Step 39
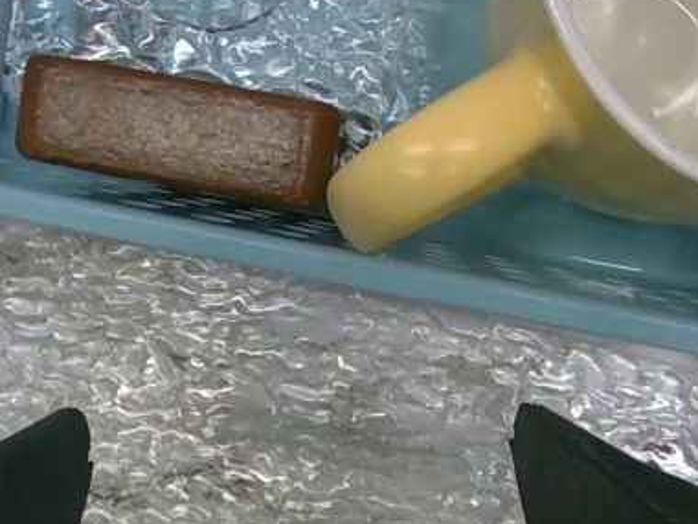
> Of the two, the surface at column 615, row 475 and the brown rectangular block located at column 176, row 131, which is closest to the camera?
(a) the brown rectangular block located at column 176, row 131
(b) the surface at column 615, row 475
b
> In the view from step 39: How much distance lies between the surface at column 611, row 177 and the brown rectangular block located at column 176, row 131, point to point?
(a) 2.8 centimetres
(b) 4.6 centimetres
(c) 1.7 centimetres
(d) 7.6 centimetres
d
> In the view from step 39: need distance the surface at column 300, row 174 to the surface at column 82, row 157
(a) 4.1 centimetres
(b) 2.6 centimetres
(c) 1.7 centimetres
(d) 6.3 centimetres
a
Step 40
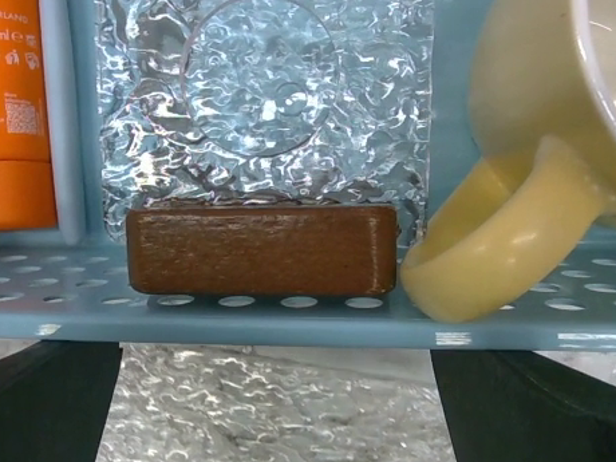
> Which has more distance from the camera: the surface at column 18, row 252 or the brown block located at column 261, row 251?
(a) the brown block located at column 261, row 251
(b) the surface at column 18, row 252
b
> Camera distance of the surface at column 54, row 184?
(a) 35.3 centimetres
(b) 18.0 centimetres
b
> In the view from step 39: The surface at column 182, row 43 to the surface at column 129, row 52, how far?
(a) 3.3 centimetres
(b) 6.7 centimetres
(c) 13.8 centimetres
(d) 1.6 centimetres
d
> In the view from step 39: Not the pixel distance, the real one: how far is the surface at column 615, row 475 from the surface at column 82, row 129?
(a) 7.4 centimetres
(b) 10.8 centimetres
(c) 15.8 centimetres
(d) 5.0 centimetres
b
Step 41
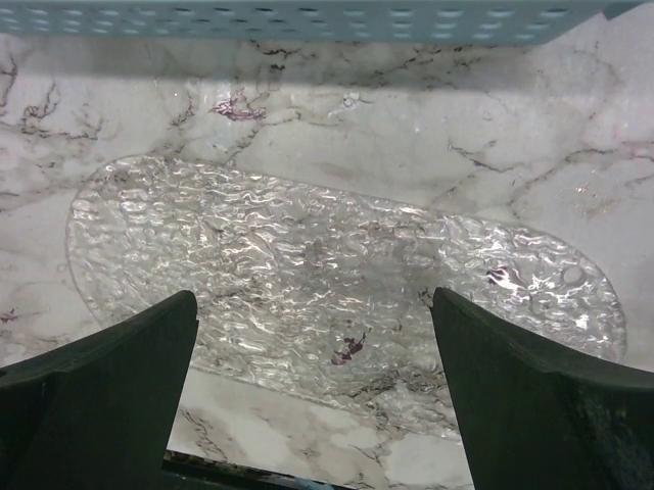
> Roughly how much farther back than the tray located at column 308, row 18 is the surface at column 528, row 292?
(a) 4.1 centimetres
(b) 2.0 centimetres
a
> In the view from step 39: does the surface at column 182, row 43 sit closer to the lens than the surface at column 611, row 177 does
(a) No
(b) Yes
a
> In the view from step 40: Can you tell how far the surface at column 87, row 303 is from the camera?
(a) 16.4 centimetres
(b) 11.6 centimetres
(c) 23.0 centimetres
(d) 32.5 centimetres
b
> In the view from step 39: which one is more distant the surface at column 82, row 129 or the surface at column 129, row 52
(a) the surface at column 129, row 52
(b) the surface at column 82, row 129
a
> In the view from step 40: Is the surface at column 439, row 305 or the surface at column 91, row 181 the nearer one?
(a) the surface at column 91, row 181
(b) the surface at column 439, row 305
b
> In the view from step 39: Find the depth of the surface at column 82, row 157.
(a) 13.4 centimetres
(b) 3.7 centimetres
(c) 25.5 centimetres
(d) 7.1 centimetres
a
